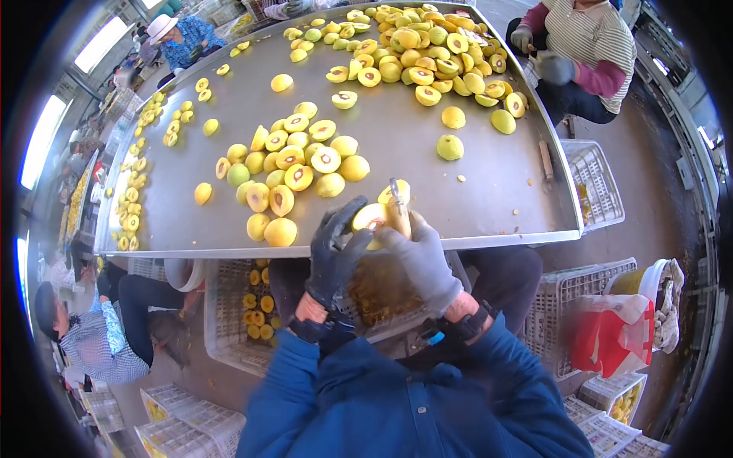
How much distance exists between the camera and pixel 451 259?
0.57 m

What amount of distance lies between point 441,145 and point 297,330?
46.3cm

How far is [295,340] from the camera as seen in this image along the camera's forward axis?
0.31 m

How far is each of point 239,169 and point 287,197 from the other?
0.623 ft

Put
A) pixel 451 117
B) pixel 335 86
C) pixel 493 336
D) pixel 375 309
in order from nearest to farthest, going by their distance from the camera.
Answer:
pixel 493 336
pixel 451 117
pixel 335 86
pixel 375 309

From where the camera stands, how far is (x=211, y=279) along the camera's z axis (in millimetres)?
661

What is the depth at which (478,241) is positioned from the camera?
1.331 ft

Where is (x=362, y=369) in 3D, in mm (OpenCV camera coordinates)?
(-30, 264, 412)

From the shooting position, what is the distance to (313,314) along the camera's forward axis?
0.32 m

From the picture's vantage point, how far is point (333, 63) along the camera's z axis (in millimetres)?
645

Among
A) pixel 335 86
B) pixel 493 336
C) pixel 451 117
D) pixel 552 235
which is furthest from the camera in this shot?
pixel 335 86

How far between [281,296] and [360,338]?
201mm

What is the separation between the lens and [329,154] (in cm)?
49.8

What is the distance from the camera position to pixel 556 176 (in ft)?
1.47

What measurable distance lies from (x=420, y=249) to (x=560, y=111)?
0.75 m

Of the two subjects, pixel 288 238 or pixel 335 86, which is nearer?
pixel 288 238

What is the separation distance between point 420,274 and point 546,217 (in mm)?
389

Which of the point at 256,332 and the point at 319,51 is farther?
the point at 256,332

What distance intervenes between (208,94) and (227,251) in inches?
29.21

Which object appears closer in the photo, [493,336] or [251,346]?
[493,336]

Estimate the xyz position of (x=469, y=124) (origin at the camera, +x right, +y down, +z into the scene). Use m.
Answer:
(0.236, -0.288, 0.519)

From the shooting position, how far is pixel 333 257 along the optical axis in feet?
0.98

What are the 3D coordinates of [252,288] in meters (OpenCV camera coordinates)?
(-0.538, 0.225, 0.896)
